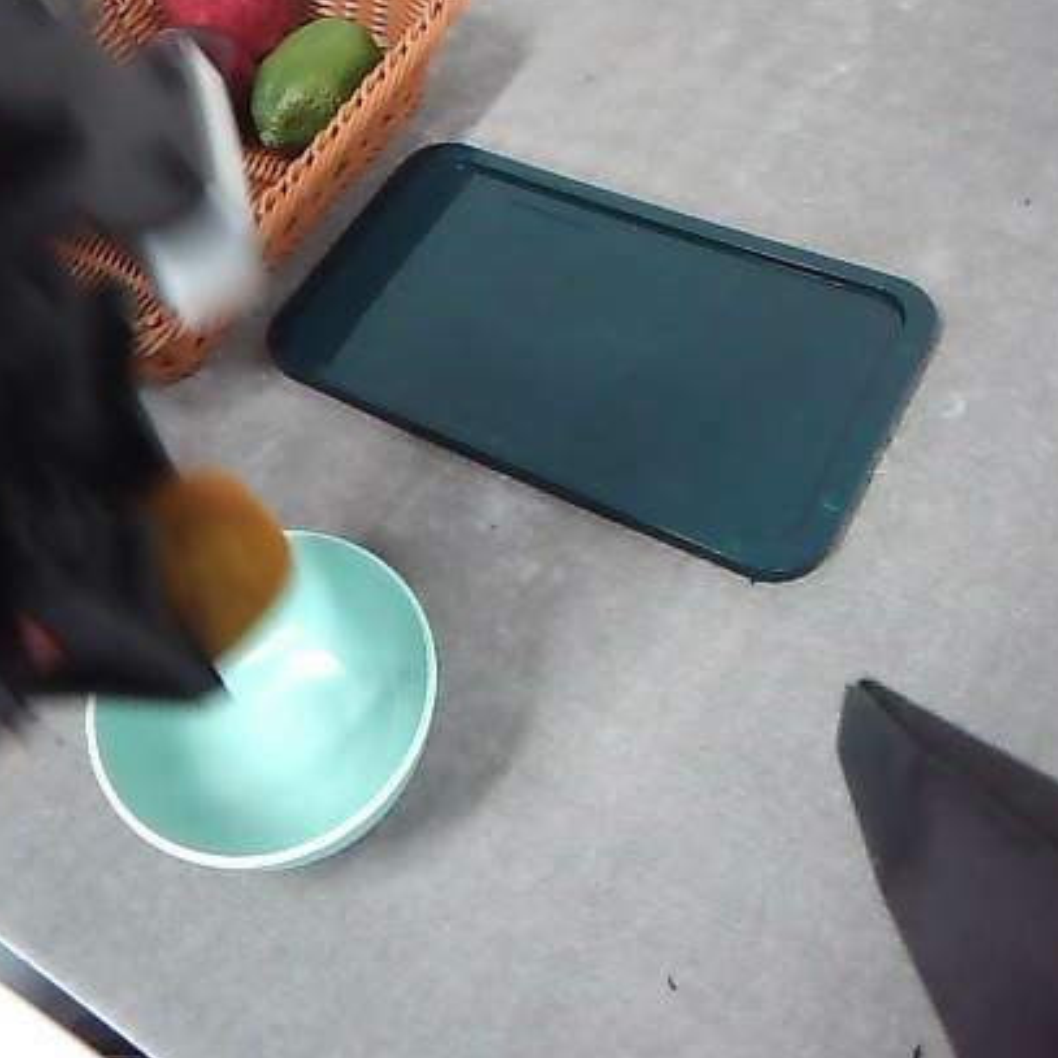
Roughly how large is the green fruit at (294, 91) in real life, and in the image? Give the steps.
Physical size ~ 7.3 cm
Opposite edges: (260, 134), (352, 21)
Size in the image = sqrt((352 - 260)**2 + (134 - 21)**2) = 146 px
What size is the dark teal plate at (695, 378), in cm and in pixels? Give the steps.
Physical size ~ 26.8 cm
Opposite edges: (351, 228), (878, 450)
Size in the image = sqrt((878 - 351)**2 + (450 - 228)**2) = 572 px
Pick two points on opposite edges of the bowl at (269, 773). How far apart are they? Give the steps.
Physical size ~ 11.6 cm
Opposite edges: (144, 836), (416, 607)
Size in the image = sqrt((416 - 144)**2 + (836 - 607)**2) = 356 px
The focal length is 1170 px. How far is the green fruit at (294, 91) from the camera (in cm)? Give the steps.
Depth = focal length * physical size / size in the image = 1170 * 7.3 / 146 = 58.5 cm
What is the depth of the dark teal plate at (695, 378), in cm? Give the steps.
Depth = focal length * physical size / size in the image = 1170 * 26.8 / 572 = 54.8 cm
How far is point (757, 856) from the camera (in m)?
0.40
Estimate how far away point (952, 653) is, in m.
0.43
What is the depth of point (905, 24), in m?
0.62
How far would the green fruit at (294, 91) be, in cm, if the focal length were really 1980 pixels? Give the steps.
Depth = focal length * physical size / size in the image = 1980 * 7.3 / 146 = 99.0 cm
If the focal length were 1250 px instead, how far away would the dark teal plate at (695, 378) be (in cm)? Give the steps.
Depth = focal length * physical size / size in the image = 1250 * 26.8 / 572 = 58.6 cm
